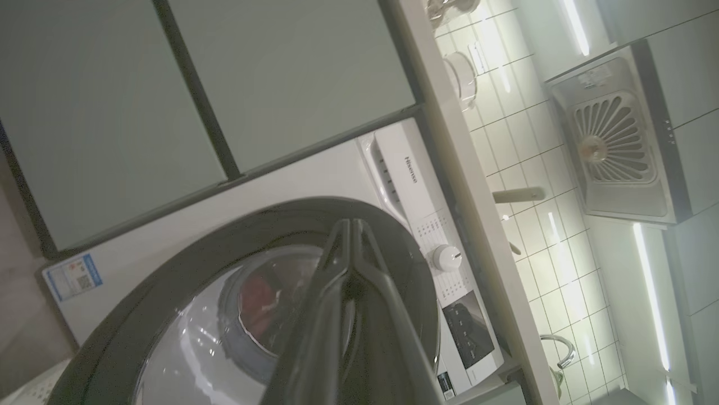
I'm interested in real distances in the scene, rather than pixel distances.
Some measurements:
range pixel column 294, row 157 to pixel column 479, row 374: 62 cm
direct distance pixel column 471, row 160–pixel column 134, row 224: 66 cm
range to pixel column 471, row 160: 53 cm
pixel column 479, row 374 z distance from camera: 61 cm
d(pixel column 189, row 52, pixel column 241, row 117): 16 cm
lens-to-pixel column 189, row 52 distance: 51 cm
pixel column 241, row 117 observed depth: 52 cm
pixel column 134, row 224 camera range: 53 cm
